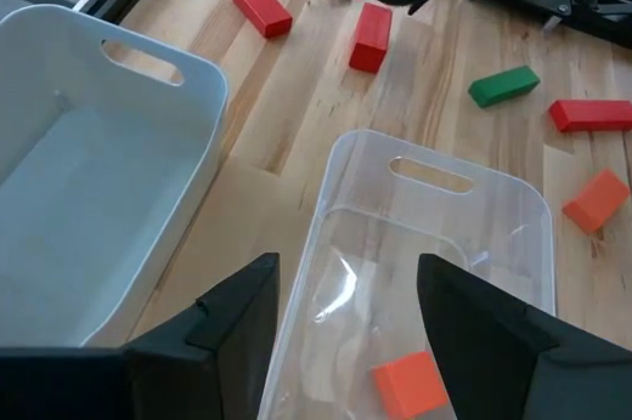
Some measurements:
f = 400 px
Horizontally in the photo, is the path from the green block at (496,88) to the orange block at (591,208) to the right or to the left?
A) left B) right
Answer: B)
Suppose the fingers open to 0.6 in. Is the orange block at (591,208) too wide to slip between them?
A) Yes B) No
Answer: A)
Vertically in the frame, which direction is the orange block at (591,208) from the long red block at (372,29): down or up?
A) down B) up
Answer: A)
